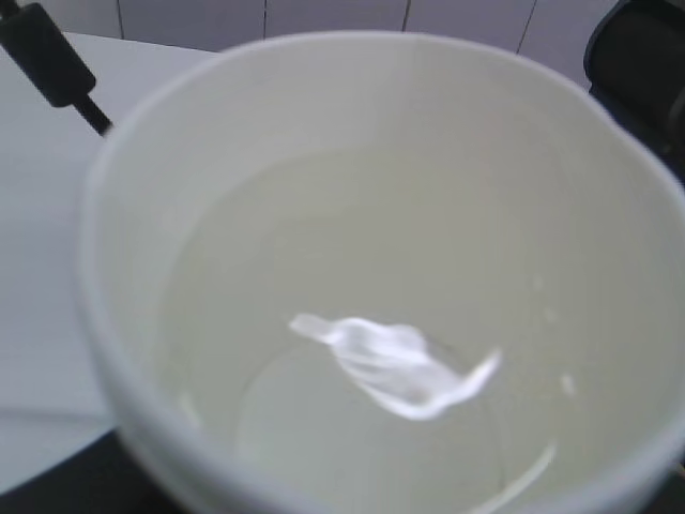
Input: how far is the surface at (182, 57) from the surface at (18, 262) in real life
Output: Roughly 33.6 cm in a straight line.
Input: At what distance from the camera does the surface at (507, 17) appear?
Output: 129.6 cm or so.
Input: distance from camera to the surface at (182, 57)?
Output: I'd estimate 59.9 cm.
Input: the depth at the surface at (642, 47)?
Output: Roughly 27.5 cm.
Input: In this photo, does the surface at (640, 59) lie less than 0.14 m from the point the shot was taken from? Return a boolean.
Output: False
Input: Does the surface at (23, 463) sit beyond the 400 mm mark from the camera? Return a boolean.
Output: False
